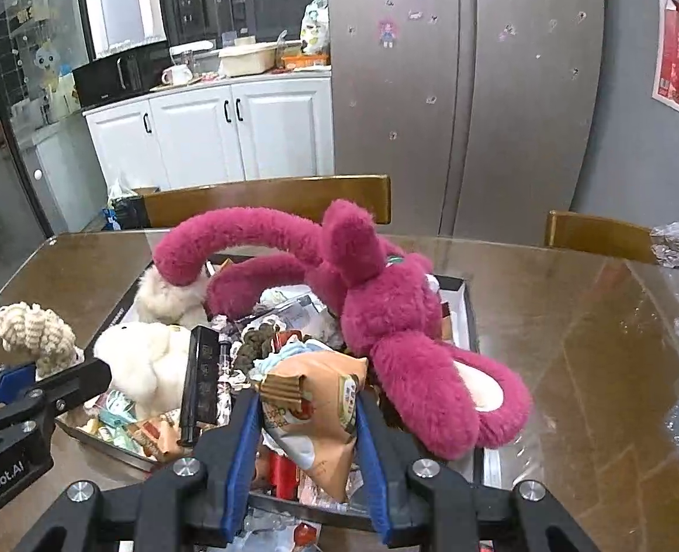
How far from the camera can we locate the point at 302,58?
1.41 m

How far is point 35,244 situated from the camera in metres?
1.37

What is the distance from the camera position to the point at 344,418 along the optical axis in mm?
112

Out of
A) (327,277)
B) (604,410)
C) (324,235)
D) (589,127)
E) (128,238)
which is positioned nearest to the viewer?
(324,235)

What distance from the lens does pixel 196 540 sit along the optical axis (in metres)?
0.06

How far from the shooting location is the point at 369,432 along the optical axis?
9.5 centimetres

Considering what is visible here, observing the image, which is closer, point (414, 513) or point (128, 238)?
point (414, 513)

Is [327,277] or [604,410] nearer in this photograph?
[327,277]

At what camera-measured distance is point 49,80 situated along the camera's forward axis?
1196mm

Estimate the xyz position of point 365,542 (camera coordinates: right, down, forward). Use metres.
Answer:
(0.021, 0.167, 0.181)

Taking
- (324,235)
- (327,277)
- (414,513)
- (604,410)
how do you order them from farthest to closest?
(604,410) > (327,277) > (324,235) > (414,513)

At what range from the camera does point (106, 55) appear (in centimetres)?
127.7

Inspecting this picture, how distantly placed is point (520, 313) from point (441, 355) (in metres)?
0.21

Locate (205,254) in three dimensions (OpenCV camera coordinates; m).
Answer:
(-0.097, -0.017, 0.249)

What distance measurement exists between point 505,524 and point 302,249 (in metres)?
0.19

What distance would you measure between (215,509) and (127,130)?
1.96 metres

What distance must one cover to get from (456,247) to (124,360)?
370mm

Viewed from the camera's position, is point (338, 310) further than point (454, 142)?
No

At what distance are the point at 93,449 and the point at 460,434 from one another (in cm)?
27.2

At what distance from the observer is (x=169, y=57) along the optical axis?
1.52 metres

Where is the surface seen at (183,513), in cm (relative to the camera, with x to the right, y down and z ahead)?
(-3.2, 4.9, 5.8)

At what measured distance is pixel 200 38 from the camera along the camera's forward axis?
161.8 cm

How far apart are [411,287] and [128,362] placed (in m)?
0.18
